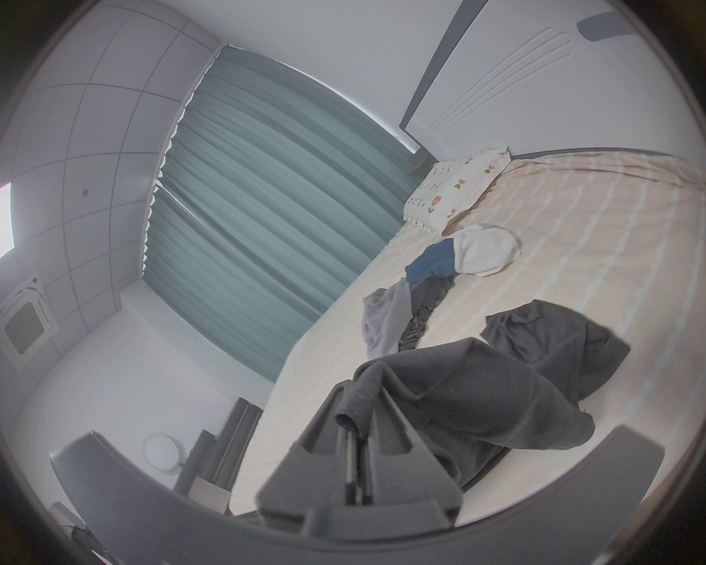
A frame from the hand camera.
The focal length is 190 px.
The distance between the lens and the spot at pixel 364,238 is 1.62 meters.
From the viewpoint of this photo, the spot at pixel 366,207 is 1.51 meters away.
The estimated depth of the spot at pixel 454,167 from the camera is 0.71 meters.
